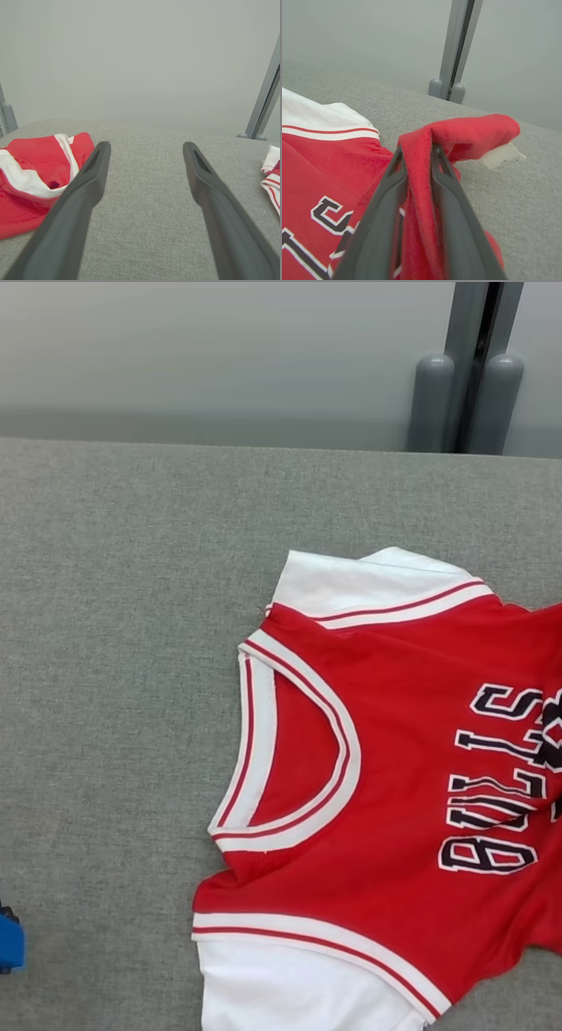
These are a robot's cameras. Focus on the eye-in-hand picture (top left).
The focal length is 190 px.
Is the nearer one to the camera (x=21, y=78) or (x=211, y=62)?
(x=211, y=62)

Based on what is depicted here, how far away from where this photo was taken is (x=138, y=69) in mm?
640

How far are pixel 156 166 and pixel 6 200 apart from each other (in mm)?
190

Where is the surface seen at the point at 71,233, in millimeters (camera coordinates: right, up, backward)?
(-23, -31, -65)

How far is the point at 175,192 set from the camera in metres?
0.246

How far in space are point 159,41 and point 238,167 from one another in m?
0.463

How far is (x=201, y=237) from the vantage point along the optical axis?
194mm

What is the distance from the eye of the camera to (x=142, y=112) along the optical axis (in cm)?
71.7

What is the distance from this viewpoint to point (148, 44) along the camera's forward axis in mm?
595

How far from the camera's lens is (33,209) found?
0.210 m

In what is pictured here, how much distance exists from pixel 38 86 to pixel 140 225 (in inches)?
28.90

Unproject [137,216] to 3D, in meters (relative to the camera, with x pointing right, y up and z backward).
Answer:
(-0.002, -0.086, -0.216)

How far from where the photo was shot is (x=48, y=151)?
271 mm

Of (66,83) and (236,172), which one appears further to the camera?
(66,83)

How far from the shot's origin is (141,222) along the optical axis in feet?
0.685

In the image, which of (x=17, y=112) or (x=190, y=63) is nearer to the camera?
(x=190, y=63)

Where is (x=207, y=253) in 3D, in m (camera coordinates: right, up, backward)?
(0.065, -0.109, -0.181)

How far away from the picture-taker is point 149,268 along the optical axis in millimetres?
171

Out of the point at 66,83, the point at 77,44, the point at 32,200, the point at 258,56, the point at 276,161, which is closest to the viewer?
the point at 32,200

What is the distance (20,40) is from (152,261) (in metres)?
0.801

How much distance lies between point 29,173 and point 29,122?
0.736 metres

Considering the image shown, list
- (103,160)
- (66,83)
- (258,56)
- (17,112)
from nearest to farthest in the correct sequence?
1. (103,160)
2. (258,56)
3. (66,83)
4. (17,112)

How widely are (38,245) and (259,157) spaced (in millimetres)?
363
